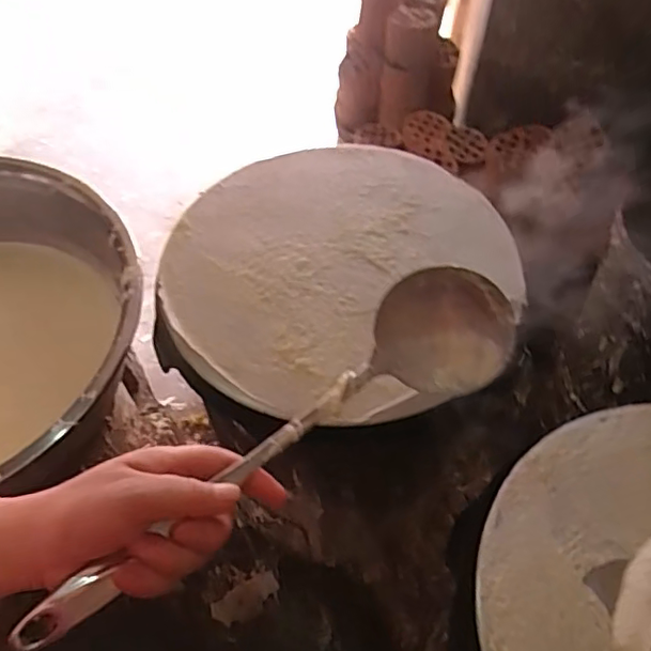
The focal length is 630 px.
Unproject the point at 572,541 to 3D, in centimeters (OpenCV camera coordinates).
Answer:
(20.3, 17.8, 50.0)

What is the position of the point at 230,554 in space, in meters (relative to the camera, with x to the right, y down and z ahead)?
(-0.208, 0.500, 1.341)

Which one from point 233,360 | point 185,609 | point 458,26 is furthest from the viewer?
point 458,26

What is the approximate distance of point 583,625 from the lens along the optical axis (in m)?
0.462

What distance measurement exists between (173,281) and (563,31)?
1143mm

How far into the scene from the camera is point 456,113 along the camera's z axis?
163.5 centimetres

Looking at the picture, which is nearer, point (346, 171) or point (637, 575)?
point (637, 575)

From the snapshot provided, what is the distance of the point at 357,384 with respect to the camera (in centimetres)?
42.8

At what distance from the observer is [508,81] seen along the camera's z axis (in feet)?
4.946

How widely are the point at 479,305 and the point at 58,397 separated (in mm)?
712

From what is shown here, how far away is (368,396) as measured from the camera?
0.576 meters

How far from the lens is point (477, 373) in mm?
449

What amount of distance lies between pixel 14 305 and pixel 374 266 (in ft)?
2.110

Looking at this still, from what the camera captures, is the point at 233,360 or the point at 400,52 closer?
the point at 233,360

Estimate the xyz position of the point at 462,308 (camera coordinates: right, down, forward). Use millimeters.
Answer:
(96, -12, 439)

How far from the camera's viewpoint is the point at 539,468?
21.33 inches

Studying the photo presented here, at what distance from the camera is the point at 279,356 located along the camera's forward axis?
61.6 cm

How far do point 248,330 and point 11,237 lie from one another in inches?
23.98

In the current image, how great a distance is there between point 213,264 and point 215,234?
0.047 m

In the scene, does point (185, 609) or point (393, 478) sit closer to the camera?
point (393, 478)

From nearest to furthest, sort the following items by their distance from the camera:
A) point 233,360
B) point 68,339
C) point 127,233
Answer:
point 233,360 → point 127,233 → point 68,339

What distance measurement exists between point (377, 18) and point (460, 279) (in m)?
1.219

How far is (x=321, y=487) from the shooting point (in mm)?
754
